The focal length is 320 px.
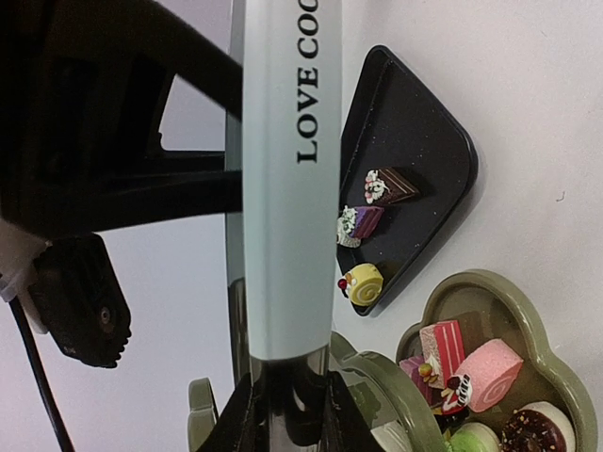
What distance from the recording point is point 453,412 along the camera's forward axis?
0.214m

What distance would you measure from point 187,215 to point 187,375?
0.617 metres

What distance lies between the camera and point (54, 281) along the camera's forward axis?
0.091 metres

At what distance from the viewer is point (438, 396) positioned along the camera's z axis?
276 mm

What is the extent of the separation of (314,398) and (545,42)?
264mm

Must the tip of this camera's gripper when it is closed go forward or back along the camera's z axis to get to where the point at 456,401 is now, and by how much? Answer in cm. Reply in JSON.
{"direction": "forward", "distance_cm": 12.2}

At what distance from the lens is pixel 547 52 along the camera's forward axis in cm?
15.8

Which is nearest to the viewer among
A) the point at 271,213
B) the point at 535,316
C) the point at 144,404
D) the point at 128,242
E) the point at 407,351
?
the point at 271,213

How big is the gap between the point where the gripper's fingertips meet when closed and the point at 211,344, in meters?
0.595

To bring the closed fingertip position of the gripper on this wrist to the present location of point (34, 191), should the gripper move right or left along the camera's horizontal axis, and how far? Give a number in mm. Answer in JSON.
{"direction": "left", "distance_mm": 58}

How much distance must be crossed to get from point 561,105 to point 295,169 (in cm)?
22.3

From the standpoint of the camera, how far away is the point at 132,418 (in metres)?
0.493

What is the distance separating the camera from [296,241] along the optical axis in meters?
0.063

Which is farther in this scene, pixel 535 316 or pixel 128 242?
pixel 128 242

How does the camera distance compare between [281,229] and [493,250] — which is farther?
[493,250]

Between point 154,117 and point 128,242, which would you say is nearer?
point 154,117

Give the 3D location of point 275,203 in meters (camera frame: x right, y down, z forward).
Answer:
(-0.003, -0.003, 0.062)

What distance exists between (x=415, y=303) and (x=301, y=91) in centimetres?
36.9

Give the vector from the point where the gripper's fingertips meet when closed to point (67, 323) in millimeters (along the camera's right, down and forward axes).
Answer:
(-84, -14, 2)

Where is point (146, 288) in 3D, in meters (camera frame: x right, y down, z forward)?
(-0.334, 0.156, 0.669)

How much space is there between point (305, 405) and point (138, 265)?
0.733 m

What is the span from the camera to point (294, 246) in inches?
2.48

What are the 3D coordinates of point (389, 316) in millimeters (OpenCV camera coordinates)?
(139, 139, 434)

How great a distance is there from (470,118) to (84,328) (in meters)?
0.318

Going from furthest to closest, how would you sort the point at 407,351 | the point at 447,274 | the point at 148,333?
the point at 148,333 > the point at 407,351 > the point at 447,274

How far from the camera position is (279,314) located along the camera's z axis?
65 millimetres

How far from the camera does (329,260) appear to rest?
6.5 centimetres
